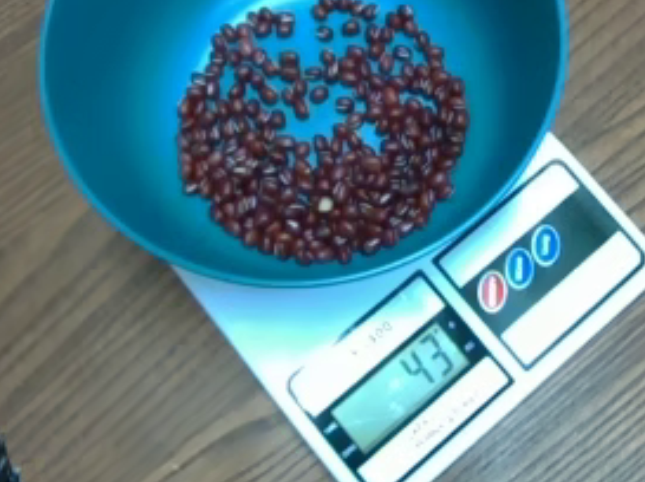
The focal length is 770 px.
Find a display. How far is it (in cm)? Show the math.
Position in the image: (424, 367)
Edge pixels: (348, 432), (453, 343)
Size in pixels = √((453 − 348)² + (432 − 343)²) = 138 px
True size ≈ 5.1 cm
Distance from the camera = focal length × true size ÷ size in pixels = 770 × 5.1 ÷ 138 = 28.5 cm
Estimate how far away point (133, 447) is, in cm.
30.2
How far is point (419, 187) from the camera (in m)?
0.29
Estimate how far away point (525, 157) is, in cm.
23.0
